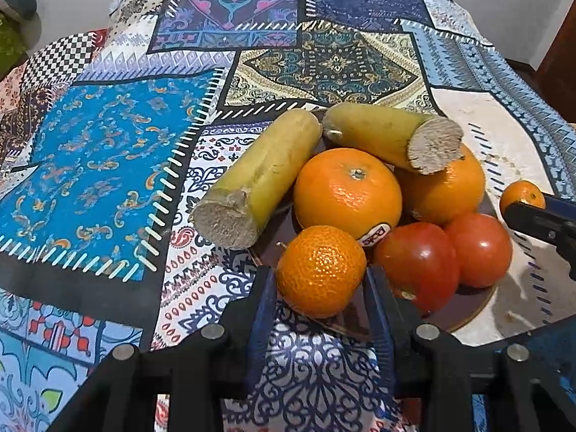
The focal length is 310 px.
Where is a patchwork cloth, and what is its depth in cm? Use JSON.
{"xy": [87, 256], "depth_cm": 15.2}
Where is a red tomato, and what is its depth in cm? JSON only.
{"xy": [416, 256], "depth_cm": 14.0}
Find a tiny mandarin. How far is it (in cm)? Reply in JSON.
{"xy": [322, 267], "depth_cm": 12.1}
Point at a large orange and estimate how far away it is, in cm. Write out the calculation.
Position in the image: (344, 188)
Endpoints: (296, 178), (400, 210)
Apparent size = √((400 - 296)² + (210 - 178)²) = 109 px
Actual size ≈ 6.0 cm
Distance = focal length × actual size / apparent size = 310 × 6.0 / 109 = 17.1 cm
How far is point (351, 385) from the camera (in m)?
0.135
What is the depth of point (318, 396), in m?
0.130
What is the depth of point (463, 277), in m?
0.162
